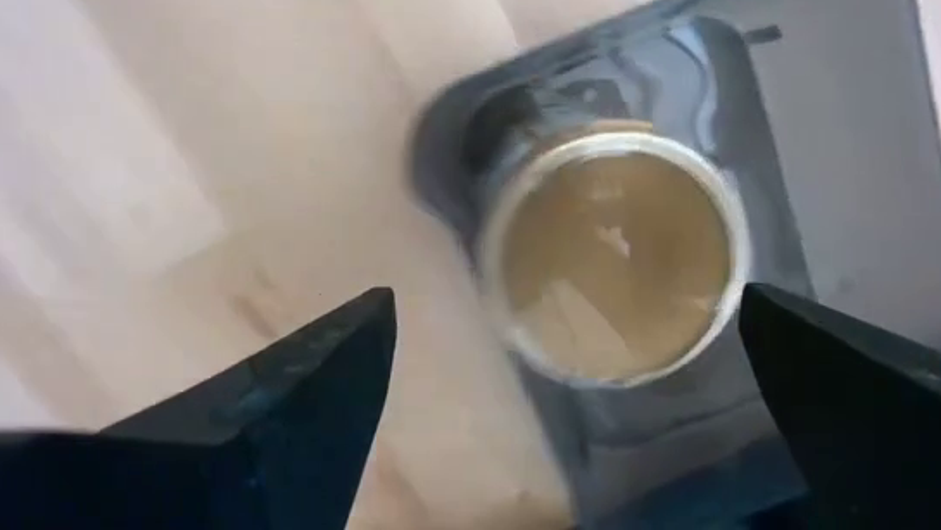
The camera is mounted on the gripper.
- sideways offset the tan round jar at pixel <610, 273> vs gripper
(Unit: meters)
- 0.011 meters to the right
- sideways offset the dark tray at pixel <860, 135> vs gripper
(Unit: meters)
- 0.135 meters to the right
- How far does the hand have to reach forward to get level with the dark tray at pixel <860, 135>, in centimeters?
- 13.6 centimeters
